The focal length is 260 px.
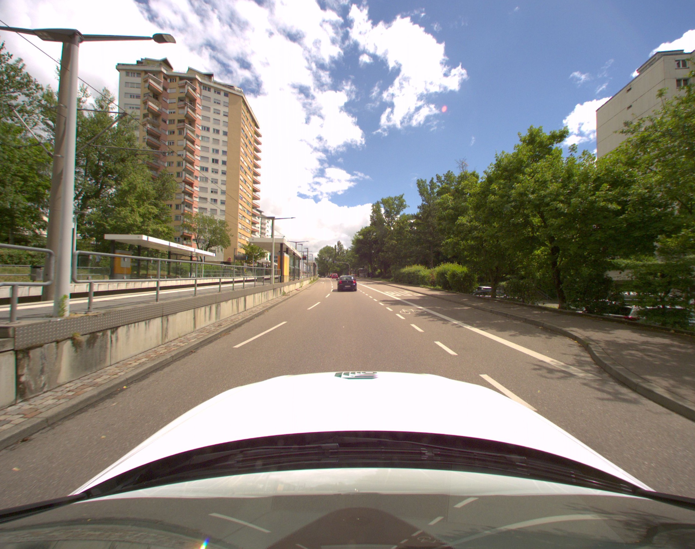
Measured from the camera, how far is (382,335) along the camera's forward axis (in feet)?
21.4

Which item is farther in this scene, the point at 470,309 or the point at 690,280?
the point at 470,309

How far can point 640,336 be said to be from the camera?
5475 mm

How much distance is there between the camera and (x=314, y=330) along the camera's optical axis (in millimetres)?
7153

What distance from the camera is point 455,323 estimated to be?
7943mm

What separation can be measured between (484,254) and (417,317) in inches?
330

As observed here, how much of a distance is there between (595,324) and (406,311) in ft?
18.4

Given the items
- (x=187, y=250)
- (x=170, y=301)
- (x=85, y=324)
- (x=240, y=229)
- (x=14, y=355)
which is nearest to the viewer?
(x=14, y=355)

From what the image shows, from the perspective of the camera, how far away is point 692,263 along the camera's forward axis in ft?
20.8

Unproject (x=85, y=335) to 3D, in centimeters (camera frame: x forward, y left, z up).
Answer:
(368, 377, -87)

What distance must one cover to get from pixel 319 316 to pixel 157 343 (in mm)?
5041

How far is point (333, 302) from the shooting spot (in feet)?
46.6

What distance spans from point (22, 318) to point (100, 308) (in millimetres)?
1568

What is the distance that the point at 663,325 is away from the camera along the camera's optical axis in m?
6.41

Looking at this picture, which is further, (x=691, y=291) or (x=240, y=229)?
(x=240, y=229)

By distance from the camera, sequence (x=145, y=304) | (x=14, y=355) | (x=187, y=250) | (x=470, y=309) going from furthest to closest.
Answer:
(x=187, y=250)
(x=470, y=309)
(x=145, y=304)
(x=14, y=355)

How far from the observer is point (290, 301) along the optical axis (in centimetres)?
1527

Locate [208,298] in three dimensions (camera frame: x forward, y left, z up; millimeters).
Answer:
(7282, 4024, -709)

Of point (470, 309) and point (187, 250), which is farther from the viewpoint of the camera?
point (187, 250)

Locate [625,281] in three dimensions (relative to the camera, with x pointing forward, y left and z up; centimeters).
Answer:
(712, -749, -22)

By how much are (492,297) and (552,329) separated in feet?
27.0

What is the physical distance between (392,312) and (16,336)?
354 inches

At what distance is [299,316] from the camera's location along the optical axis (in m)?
9.67
